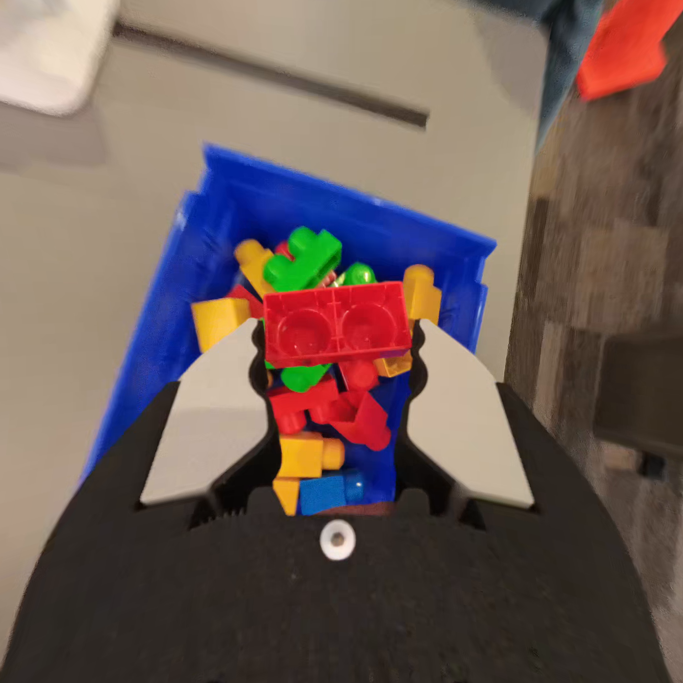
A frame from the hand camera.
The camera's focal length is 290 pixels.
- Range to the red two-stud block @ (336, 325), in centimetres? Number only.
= 13.0
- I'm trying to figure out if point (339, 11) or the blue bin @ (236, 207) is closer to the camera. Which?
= blue bin @ (236, 207)
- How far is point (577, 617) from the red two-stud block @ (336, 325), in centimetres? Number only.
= 10.7
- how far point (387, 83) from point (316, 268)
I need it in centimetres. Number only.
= 26.0
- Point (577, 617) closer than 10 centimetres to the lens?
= Yes.
